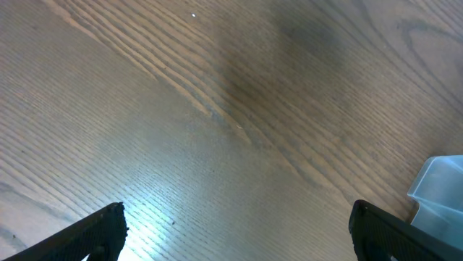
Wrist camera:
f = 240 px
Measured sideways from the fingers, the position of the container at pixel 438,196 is 27 cm right.
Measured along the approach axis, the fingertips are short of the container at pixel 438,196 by 16 cm.
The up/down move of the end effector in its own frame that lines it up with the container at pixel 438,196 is 14 cm down.
